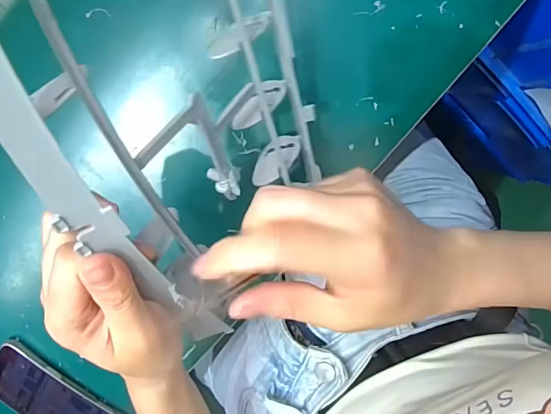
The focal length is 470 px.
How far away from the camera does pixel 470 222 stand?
41.1 centimetres

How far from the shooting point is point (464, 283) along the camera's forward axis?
23.0 centimetres

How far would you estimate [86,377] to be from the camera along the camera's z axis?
0.392m

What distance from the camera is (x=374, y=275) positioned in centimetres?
19.0

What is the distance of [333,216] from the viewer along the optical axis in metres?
0.193

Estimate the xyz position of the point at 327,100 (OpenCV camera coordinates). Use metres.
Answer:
(0.039, -0.080, 0.347)

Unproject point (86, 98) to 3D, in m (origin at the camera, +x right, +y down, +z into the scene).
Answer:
(-0.070, -0.037, 0.159)

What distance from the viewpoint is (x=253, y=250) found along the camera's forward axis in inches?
7.42

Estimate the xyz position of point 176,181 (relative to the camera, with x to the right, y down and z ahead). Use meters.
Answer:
(-0.077, -0.018, 0.358)

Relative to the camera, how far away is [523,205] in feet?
4.174

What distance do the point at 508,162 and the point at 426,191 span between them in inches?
22.88

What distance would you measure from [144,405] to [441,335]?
8.17 inches

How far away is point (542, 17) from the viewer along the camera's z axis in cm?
41.3

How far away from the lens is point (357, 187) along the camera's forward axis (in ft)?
0.693
